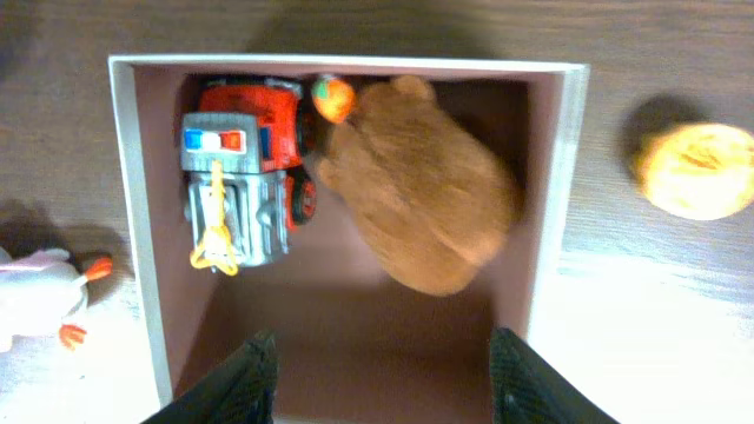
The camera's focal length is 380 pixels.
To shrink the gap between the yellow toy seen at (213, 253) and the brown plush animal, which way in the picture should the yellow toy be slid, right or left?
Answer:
right
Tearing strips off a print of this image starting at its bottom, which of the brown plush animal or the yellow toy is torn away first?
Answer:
the yellow toy
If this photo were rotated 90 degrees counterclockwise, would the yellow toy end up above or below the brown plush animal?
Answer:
below
